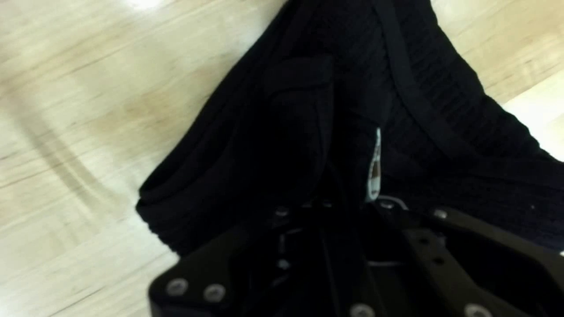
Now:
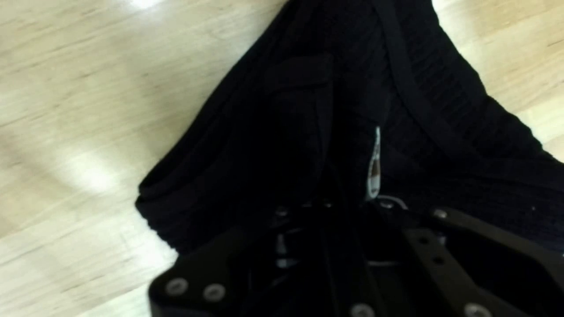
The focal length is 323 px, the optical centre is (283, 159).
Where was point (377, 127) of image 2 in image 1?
moved
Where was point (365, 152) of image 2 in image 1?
moved
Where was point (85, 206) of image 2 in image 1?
[501, 13]
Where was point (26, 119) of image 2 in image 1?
out of view
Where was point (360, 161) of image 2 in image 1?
moved
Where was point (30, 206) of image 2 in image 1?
[466, 12]
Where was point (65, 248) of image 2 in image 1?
[486, 51]
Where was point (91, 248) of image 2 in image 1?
[503, 51]
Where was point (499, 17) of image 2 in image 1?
out of view
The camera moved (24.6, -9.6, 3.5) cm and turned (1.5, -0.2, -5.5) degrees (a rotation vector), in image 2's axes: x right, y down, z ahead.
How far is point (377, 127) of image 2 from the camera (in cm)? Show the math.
Match in image 1: it moved, so can't triangulate
Depth by eye: about 13.5 cm
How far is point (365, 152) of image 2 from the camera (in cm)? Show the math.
Match in image 1: it moved, so can't triangulate
Depth by eye: about 13.2 cm
